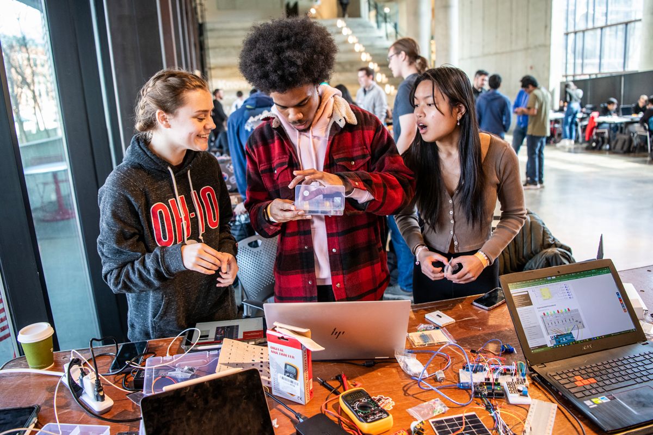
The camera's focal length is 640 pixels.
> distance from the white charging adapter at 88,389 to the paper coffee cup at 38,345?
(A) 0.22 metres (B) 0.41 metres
A
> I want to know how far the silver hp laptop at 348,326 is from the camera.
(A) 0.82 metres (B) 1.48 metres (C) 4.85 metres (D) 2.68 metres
B
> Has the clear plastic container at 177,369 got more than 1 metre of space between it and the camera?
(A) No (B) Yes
B
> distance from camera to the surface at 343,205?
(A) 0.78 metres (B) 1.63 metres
B
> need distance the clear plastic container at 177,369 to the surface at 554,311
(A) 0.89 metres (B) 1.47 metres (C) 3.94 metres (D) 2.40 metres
A
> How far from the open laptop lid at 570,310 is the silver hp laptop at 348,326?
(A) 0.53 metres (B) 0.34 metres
A
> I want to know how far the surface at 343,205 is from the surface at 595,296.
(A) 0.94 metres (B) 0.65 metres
B
